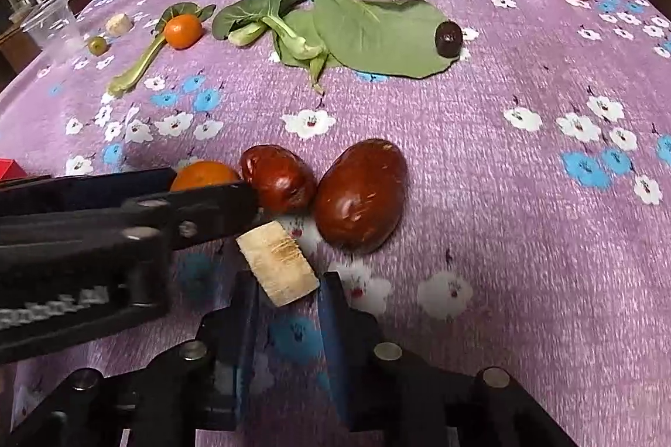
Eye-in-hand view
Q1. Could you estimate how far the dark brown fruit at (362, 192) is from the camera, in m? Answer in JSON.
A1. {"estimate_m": 0.123}

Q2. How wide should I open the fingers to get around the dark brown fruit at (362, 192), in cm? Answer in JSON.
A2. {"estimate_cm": 3.2}

